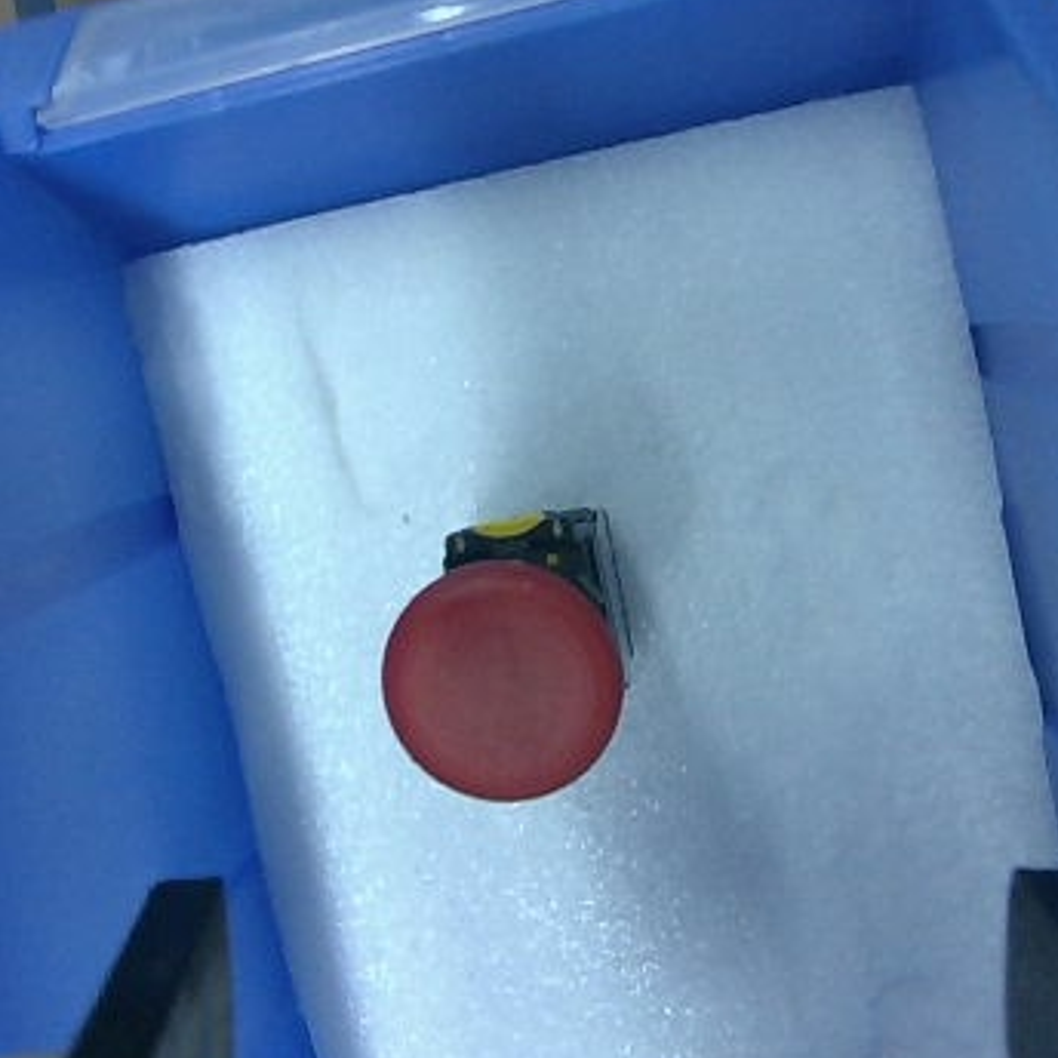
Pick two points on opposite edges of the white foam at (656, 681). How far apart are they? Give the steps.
Physical size ≈ 16.4 cm
Endpoints: (248, 773), (1013, 601)
Size in pixels = √((1013 - 248)² + (773 - 601)²) = 784 px
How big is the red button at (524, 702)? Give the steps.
Physical size ≈ 3.8 cm
Endpoints: (418, 596), (590, 768)
Size in pixels = √((590 - 418)² + (768 - 596)²) = 243 px
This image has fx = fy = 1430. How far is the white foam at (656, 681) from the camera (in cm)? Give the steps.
Distance from the camera = focal length × physical size / size in pixels = 1430 × 16.4 / 784 = 29.9 cm
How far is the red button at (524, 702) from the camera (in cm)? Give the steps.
Distance from the camera = focal length × physical size / size in pixels = 1430 × 3.8 / 243 = 22.4 cm
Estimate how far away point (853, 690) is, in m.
0.291
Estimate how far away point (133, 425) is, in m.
0.300
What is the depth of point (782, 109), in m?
0.288
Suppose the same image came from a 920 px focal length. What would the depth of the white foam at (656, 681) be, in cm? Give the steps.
Distance from the camera = focal length × physical size / size in pixels = 920 × 16.4 / 784 = 19.2 cm
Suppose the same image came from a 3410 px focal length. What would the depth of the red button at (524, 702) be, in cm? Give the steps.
Distance from the camera = focal length × physical size / size in pixels = 3410 × 3.8 / 243 = 53.3 cm
